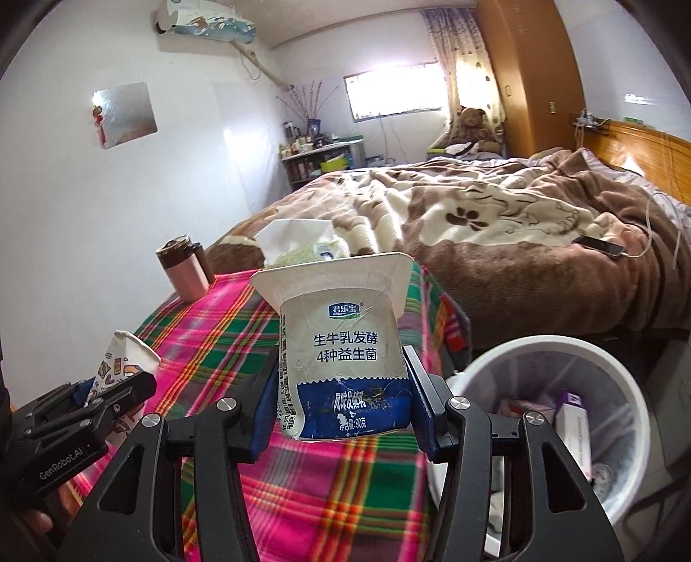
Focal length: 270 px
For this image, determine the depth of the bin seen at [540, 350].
23.2 cm
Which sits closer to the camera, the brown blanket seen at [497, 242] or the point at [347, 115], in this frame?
The brown blanket seen at [497, 242]
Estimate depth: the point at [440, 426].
6.7 cm
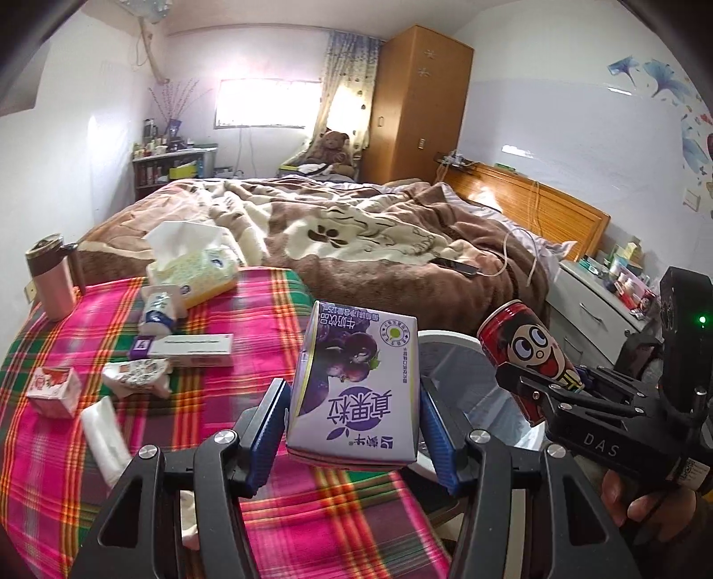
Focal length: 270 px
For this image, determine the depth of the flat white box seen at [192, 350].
26.5 cm
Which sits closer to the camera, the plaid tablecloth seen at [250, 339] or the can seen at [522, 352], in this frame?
The can
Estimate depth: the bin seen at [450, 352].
40.6 cm
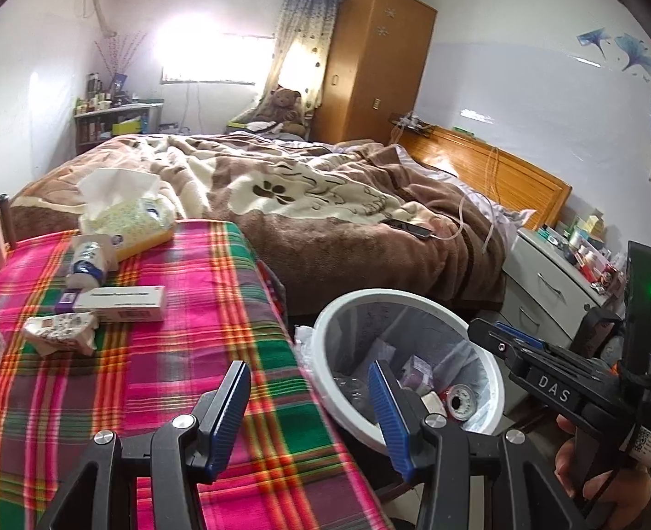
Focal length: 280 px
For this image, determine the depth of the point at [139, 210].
32.3 cm
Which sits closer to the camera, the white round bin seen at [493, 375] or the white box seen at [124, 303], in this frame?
The white box
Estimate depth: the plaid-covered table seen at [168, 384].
19.5 cm
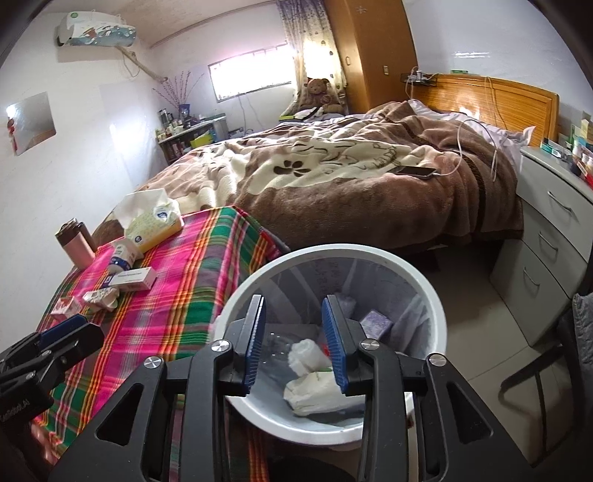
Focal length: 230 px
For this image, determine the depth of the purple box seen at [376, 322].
26.5 cm
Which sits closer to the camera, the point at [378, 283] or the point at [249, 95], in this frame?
The point at [378, 283]
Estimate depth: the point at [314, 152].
76.8 cm
